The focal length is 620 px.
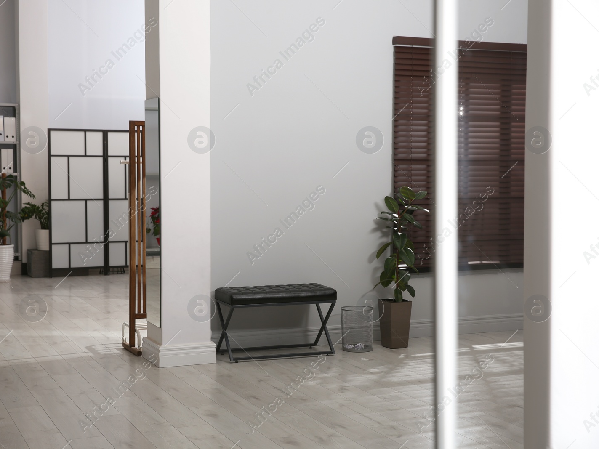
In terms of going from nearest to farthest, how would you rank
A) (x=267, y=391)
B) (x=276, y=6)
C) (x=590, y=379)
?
(x=590, y=379) → (x=267, y=391) → (x=276, y=6)

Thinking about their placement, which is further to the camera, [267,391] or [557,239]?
[267,391]

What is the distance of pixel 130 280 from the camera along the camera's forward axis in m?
4.21

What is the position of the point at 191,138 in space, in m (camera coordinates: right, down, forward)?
(-0.69, -0.55, 3.97)

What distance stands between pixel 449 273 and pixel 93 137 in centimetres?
759

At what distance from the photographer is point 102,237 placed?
8.13 meters

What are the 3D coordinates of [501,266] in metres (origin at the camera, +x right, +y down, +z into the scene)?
(0.37, 0.08, 1.15)

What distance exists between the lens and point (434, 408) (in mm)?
1088

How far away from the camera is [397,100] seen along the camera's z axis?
4.69 m

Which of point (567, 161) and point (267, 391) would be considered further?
point (267, 391)

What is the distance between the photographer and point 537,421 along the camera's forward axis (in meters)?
1.09

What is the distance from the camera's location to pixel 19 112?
8101mm

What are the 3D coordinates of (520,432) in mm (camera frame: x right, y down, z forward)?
(393, 369, 1119)

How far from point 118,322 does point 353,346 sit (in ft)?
6.78

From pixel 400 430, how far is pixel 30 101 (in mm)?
7087

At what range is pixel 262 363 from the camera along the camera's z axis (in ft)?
13.2

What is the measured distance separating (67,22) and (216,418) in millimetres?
7198

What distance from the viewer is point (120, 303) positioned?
6127 mm

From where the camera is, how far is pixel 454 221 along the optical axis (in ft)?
3.62

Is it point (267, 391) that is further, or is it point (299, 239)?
point (299, 239)

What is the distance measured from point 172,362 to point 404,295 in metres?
1.84

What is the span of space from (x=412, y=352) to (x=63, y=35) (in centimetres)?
669

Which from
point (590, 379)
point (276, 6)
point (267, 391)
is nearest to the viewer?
point (590, 379)
